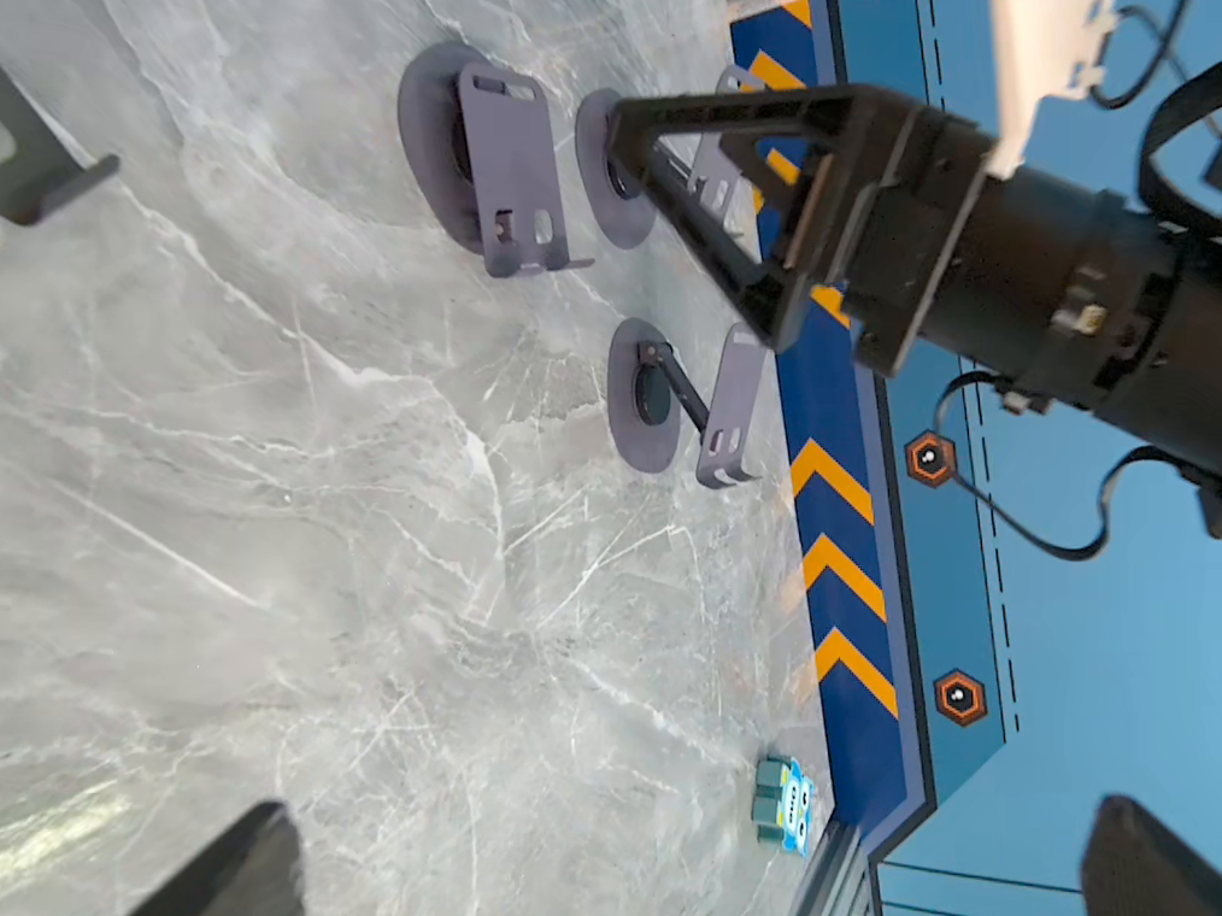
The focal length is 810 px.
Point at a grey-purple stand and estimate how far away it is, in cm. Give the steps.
Position in the image: (471, 109)
Endpoints: (451, 42), (517, 273)
Size in the image = sqrt((517 - 451)^2 + (273 - 42)^2) = 240 px
True size ≈ 9.8 cm
Distance = focal length * true size / size in the image = 810 * 9.8 / 240 = 33.1 cm
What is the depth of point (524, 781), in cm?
33.9
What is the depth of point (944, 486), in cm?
68.2
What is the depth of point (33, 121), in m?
0.183
